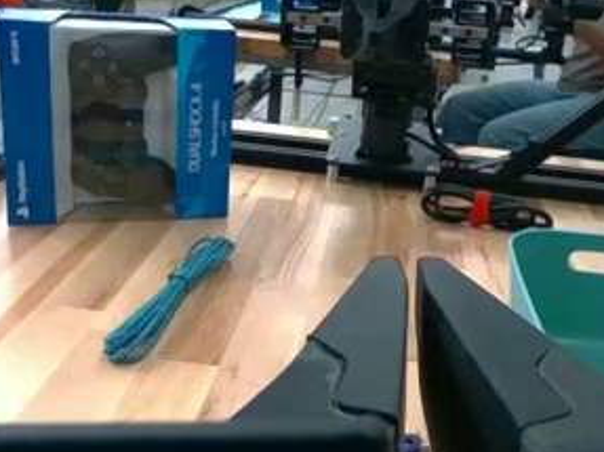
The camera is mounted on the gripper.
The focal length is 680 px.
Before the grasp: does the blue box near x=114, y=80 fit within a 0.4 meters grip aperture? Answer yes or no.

yes

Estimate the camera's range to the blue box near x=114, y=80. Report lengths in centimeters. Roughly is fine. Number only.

55

